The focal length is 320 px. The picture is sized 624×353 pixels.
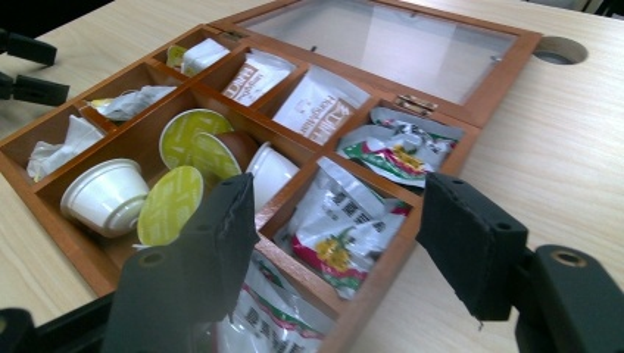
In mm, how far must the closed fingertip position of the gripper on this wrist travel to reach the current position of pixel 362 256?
54

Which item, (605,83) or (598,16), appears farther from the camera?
(598,16)

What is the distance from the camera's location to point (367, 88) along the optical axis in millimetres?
220

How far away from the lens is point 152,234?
0.187 meters

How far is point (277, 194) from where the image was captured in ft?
0.568

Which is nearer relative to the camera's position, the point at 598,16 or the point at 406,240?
the point at 406,240

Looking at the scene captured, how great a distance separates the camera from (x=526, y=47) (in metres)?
0.277

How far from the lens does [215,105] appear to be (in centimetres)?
23.3

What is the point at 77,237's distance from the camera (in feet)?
0.599

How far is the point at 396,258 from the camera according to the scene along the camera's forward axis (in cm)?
14.6

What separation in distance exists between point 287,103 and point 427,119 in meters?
0.095

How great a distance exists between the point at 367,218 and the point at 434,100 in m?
0.098

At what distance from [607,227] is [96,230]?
0.321 m

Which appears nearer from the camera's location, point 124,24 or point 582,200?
point 582,200

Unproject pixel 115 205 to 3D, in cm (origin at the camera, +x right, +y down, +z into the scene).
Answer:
(-12.1, 1.7, 19.7)

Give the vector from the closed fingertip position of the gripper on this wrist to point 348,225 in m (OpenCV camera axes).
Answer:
(0.011, 0.018, 0.060)

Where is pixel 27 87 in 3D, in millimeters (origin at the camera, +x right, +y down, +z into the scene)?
(-261, -83, 292)

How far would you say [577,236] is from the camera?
7.76 inches

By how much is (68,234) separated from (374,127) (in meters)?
0.187

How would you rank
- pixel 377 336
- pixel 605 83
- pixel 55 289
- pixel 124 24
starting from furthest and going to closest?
pixel 124 24
pixel 605 83
pixel 55 289
pixel 377 336

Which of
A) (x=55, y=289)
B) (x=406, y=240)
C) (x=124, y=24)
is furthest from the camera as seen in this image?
(x=124, y=24)

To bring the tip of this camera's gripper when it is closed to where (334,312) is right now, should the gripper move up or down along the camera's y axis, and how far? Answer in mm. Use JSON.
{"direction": "down", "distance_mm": 49}

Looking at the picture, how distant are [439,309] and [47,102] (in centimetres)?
38.0

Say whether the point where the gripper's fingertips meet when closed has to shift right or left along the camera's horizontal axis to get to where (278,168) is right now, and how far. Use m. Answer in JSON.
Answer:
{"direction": "left", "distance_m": 0.028}

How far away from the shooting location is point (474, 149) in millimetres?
245

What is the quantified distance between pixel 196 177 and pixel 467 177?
0.186 m

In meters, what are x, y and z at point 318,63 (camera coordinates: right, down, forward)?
(0.006, -0.088, 0.247)
